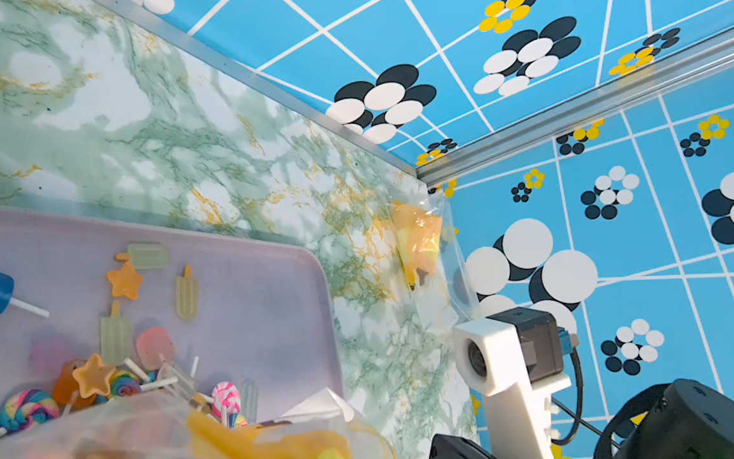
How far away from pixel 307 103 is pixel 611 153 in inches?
18.78

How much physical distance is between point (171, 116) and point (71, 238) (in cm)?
13.0

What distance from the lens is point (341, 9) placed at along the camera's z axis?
0.437m

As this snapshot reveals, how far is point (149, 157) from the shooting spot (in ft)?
1.009

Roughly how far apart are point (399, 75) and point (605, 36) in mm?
266

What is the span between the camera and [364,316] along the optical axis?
503 mm

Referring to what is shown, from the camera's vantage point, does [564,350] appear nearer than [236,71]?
Yes

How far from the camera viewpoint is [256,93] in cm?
43.9

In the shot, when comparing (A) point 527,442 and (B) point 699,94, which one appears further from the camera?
(B) point 699,94

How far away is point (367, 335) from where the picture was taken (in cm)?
49.5

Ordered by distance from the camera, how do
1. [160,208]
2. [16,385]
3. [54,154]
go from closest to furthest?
[16,385] < [54,154] < [160,208]

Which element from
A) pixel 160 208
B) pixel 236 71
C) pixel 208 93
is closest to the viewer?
pixel 160 208

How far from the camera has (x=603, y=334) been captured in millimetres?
676

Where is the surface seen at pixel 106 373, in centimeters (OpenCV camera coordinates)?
(-14.5, 7.5, 22.4)

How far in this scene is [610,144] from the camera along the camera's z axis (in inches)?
27.81

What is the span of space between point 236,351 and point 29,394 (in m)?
0.141

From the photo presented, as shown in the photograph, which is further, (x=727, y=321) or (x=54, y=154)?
(x=727, y=321)

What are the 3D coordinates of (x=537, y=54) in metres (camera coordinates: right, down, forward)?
(0.218, -0.210, 0.589)

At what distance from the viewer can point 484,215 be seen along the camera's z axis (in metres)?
0.794

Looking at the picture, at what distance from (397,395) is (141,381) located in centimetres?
33.4

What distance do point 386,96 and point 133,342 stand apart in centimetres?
44.5

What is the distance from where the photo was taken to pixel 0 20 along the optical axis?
244 mm

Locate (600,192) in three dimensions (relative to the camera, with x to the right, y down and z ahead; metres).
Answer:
(0.360, -0.051, 0.705)
